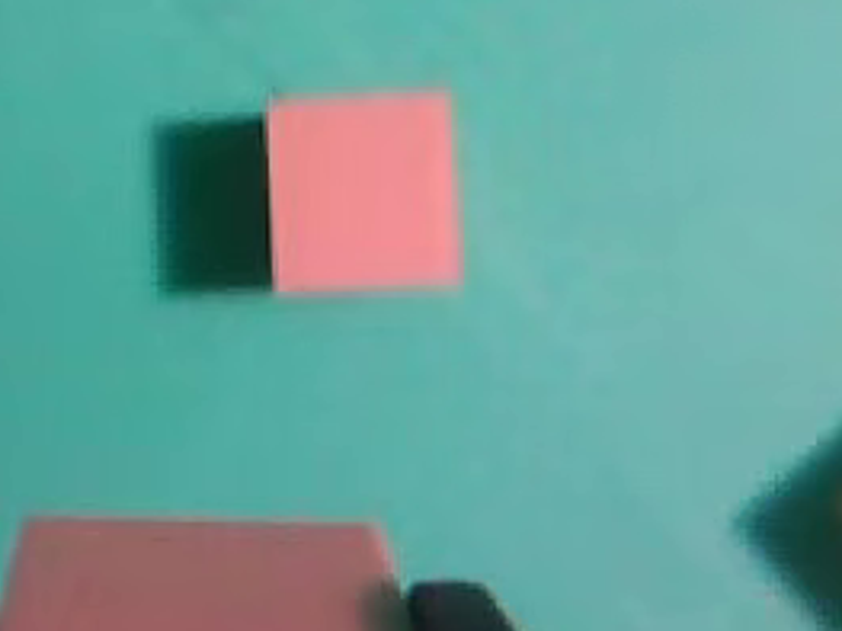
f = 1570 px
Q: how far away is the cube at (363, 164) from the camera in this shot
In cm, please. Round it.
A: Close to 25 cm.
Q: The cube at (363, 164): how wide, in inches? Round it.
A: I'd estimate 1 in.
